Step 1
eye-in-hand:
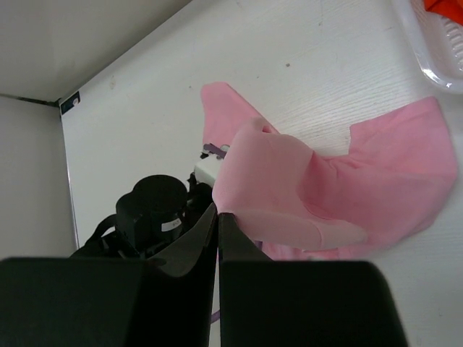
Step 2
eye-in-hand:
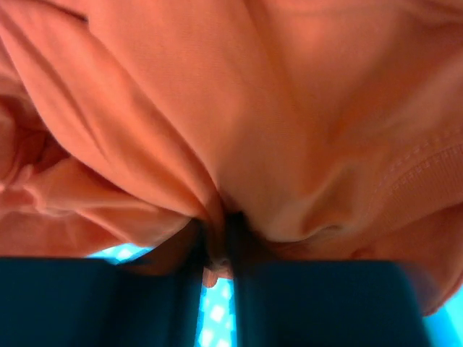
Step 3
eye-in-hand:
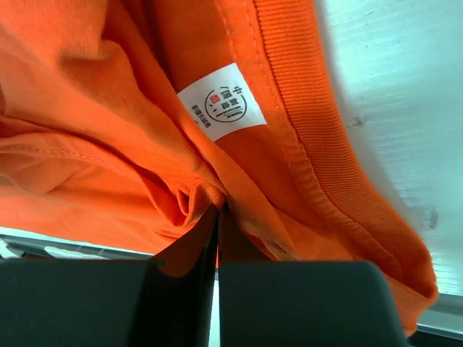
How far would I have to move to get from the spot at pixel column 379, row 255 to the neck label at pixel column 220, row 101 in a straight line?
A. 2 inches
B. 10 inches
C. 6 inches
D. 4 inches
D
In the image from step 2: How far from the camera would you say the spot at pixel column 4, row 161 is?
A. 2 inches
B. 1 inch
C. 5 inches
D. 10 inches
C
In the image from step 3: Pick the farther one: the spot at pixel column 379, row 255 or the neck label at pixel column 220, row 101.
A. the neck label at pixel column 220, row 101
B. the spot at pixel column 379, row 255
B
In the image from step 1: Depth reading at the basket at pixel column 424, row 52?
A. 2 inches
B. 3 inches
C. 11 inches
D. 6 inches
C
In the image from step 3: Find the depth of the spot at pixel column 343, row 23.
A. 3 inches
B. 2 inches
A
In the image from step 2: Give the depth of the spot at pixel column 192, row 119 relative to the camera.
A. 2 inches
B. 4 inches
B
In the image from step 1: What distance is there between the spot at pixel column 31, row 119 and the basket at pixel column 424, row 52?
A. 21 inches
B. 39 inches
B
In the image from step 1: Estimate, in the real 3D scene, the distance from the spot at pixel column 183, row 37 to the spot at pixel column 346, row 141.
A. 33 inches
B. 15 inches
B
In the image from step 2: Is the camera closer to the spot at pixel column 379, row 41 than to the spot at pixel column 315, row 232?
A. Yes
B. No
A
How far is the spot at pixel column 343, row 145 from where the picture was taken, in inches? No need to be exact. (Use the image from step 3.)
4 inches
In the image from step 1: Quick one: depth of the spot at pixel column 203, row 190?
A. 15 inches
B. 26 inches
A
